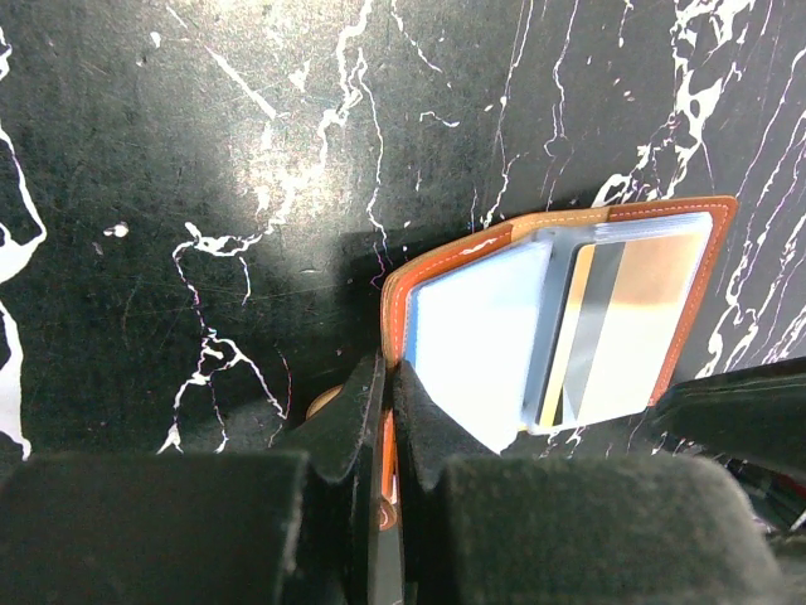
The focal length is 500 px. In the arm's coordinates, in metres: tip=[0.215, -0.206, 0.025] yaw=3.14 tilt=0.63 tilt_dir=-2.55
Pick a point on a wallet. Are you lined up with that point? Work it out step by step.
Wallet: at (544, 322)
Spot straight below the gripper: (369, 348)
Gap right in the image ≈ 0.067 m
Gap up in the image ≈ -0.005 m, after correcting for the viewing angle (in raw pixels, the point is above the landing spot)
Image right, in the arm's axes = (cos(yaw), sin(yaw)) = (cos(3.14), sin(3.14)) = (-1.000, 0.002)
Image up, in the arm's axes = (-sin(yaw), cos(yaw)) = (-0.002, -1.000)
Move = gap right × image right + gap up × image up = 0.067 × (-1.000, 0.002) + (-0.005) × (-0.002, -1.000) = (-0.067, 0.005) m
Goal = tip + move = (0.215, -0.206) + (-0.067, 0.005) = (0.148, -0.201) m
Distance to move = √((-0.067)² + 0.005²) = 0.067 m
Lined up (within 0.02 m)? 0.067 ≥ 0.02, so no
